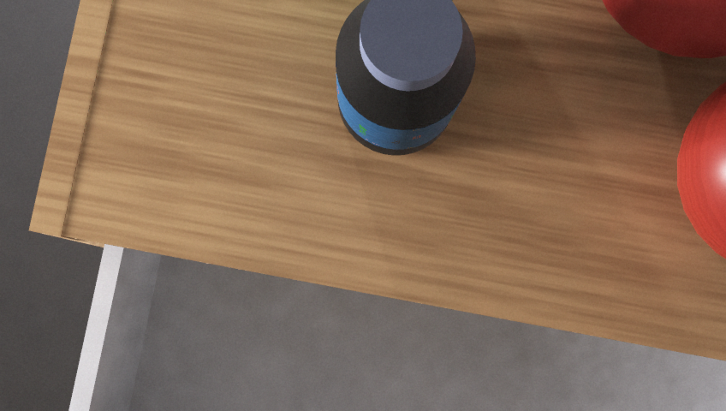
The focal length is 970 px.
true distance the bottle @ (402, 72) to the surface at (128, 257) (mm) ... 182
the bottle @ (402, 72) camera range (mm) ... 281
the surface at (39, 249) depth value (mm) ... 957
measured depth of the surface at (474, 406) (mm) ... 475
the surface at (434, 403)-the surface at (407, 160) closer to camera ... surface at (407, 160)
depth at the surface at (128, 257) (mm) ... 412
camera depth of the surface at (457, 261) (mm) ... 368
